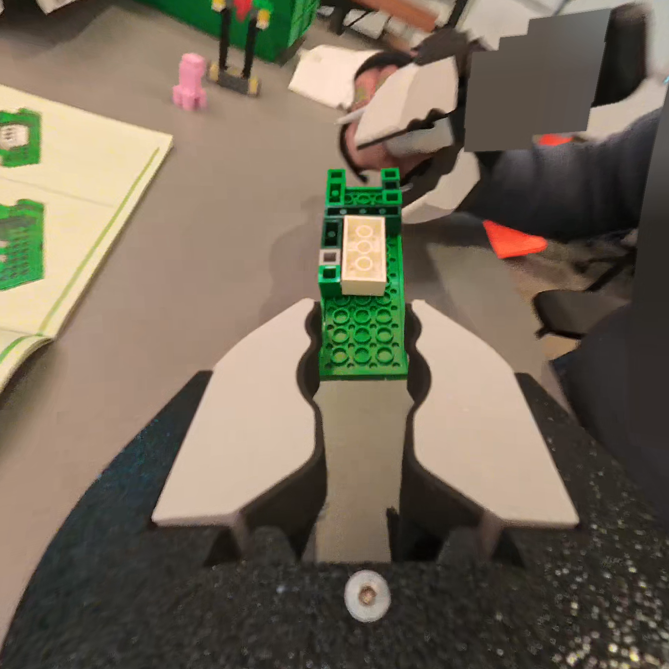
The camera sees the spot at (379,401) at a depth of 23 centimetres.
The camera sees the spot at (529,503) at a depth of 6 centimetres.
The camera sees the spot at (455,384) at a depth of 9 centimetres.
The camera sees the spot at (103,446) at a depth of 17 centimetres.
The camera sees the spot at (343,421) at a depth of 21 centimetres.
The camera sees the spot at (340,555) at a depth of 17 centimetres.
